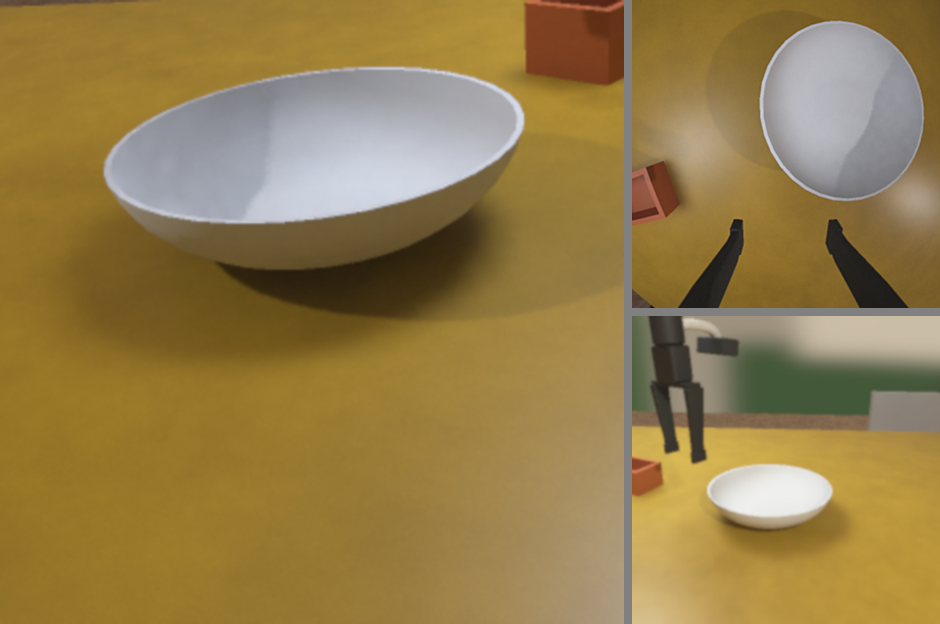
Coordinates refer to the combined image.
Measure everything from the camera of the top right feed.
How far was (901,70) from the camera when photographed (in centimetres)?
20.6

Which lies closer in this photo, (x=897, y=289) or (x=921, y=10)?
(x=921, y=10)

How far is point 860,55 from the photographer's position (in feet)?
0.71

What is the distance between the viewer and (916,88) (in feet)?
0.66

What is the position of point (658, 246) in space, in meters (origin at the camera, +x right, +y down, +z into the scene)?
(-0.186, 0.139, 0.236)

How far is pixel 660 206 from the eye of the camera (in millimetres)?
186

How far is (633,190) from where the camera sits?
0.22 meters

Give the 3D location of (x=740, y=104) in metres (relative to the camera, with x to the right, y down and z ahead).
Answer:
(-0.052, -0.057, 0.225)

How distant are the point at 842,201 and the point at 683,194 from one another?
0.672ft

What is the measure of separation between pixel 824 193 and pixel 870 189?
58mm

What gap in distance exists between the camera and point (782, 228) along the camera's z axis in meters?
0.25

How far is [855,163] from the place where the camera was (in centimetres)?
23.8

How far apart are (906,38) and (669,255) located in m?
0.48

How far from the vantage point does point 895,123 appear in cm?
23.2

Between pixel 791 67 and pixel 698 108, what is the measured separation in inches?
4.66

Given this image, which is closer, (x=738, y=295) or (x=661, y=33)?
(x=661, y=33)
